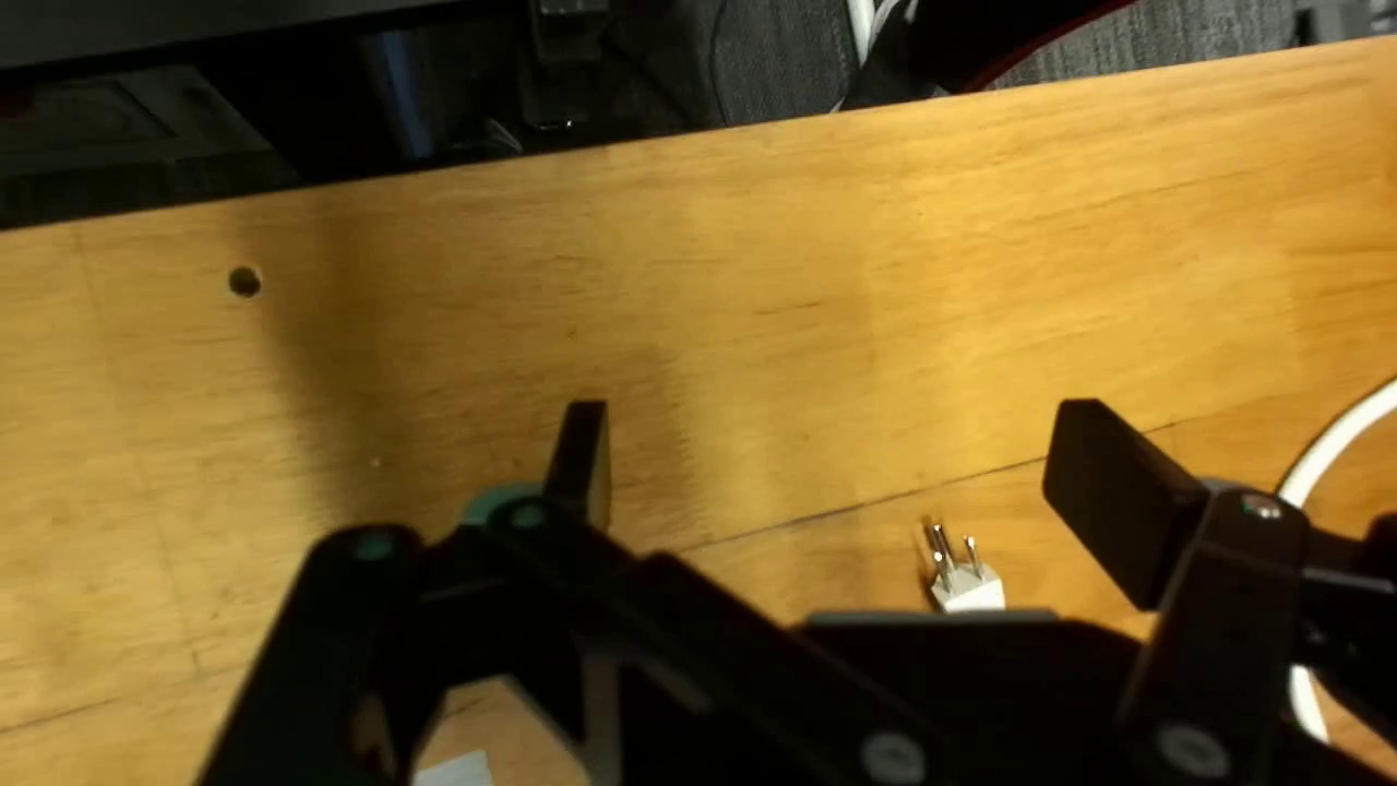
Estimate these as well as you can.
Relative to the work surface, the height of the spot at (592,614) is 18.9cm.
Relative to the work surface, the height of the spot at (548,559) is 17.8cm.
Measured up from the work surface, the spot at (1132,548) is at 16.2cm.
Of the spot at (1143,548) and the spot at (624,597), the spot at (624,597) is higher.
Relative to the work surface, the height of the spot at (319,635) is 18.6cm.
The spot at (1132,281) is 0.0cm above the work surface.
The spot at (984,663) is 19.9cm above the work surface.
